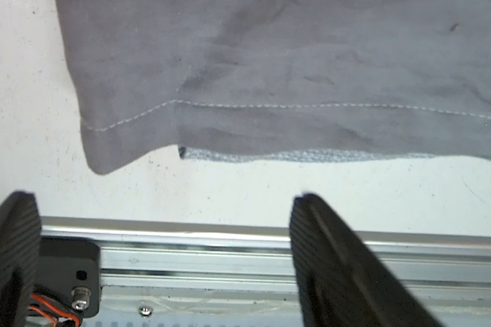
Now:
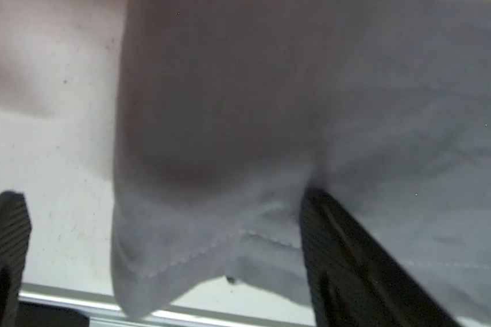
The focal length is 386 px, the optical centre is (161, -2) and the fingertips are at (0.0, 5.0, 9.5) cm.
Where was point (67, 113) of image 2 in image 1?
[40, 39]
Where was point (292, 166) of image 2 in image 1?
[187, 33]
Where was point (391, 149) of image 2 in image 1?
[245, 6]
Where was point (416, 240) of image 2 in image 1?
[291, 81]
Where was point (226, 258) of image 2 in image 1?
[168, 128]
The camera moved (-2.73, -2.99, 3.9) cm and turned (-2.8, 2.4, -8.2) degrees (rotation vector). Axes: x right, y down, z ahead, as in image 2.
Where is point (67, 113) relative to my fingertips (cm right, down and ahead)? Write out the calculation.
Same point in image 1: (40, 39)
Lens distortion: small
With the camera's turn undone = (40, 39) rotated by (2.8, -2.4, 8.2) degrees = (19, 2)
Shift in y = 2 - 113 = -111 px
Pixels from centre = 2 - (-2) = 4 px
Depth = (focal length * move down - pixels from centre * move ahead) / shift = (386 * (-2.99) - 4 * 3.9) / (-111) = (-1154.14 - 15.6) / (-111) = -1169.74 / (-111) = 10.5 cm
Right of the camera: about -2.5 cm
Down from the camera: about 2.9 cm
From the fingertips = (right, down, depth) - fingertips = (-2.5, 2.9, 10.5) - (0.0, 5.0, 9.5) = (-2.5, -2.1, 1.0) cm
If I closed now, would that point be between the fingertips? no
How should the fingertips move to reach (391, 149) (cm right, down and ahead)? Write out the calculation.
Same point in image 1: (245, 6)
Lens distortion: small
With the camera's turn undone = (245, 6) rotated by (2.8, -2.4, 8.2) degrees = (228, -2)
Shift in x = 228 - 391 = -163 px
Pixels from centre = 228 - 161 = 67 px
Depth = (focal length * move right - pixels from centre * move ahead) / shift = (386 * (-2.73) - 67 * 3.9) / (-163) = (-1053.78 - 261.3) / (-163) = -1315.08 / (-163) = 8.1 cm
Right of the camera: about 4.8 cm
Down from the camera: about 2.9 cm
From the fingertips = (right, down, depth) - fingertips = (4.8, 2.9, 8.1) - (0.0, 5.0, 9.5) = (4.8, -2.1, -1.4) cm
If I closed now, would that point be between the fingertips? no
